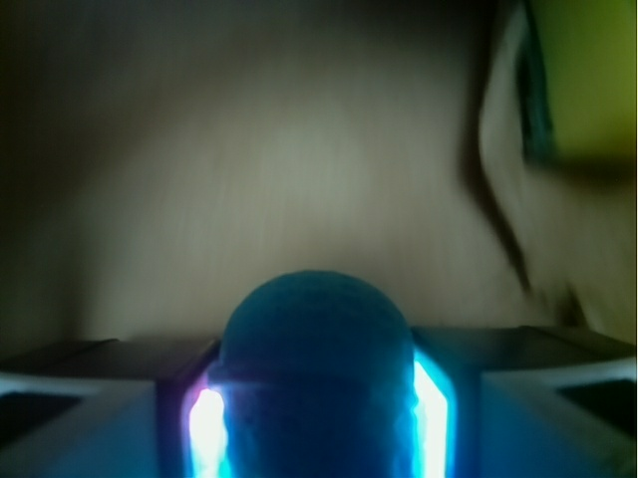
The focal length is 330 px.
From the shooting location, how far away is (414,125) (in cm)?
8.3

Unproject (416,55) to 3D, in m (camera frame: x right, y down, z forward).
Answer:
(0.029, -0.049, 0.082)

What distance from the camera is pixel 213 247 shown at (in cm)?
7.7

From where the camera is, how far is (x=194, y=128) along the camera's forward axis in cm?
7.8

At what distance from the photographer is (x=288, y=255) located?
0.078m

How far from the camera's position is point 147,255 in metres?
0.075

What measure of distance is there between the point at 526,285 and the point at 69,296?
0.112m

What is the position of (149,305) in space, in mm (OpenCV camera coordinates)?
(-36, 14, 75)

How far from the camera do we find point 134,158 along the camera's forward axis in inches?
3.04

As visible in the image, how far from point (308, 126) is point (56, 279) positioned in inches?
2.75

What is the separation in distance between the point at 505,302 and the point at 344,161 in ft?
0.179

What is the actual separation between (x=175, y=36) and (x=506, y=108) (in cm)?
8.3

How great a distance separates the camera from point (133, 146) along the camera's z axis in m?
0.078

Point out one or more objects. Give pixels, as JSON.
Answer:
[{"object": "blue ball", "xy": [318, 374]}]

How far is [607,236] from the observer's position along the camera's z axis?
85 mm
